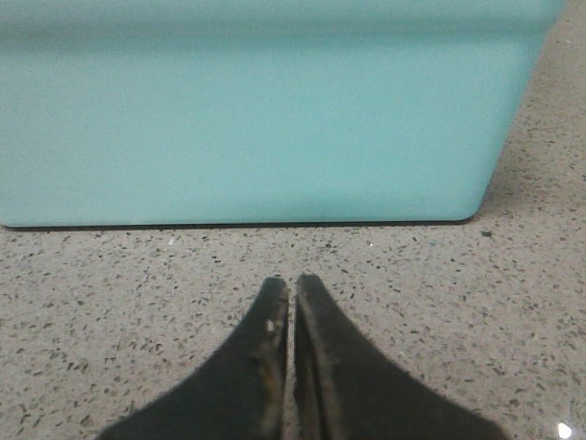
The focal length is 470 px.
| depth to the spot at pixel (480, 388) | 15.9 centimetres. |
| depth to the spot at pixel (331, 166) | 19.5 centimetres. |
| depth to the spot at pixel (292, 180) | 20.0 centimetres. |
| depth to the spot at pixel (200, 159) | 19.2 centimetres. |
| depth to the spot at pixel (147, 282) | 19.5 centimetres. |
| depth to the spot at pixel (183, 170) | 19.5 centimetres. |
